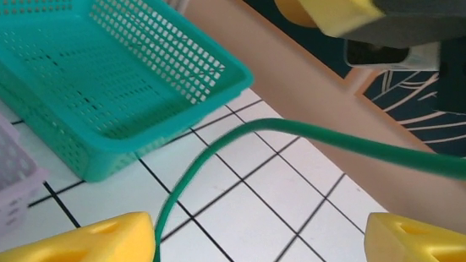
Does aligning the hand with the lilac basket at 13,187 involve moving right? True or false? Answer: False.
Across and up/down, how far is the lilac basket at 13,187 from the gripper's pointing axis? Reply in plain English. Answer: To center the lilac basket at 13,187 on the tool axis, the gripper moves 17.0 cm left and 8.0 cm down.
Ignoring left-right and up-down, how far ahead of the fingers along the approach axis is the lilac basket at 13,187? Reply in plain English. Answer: The forward distance from the fingertips along the gripper's pointing direction to the lilac basket at 13,187 is 11.2 cm.
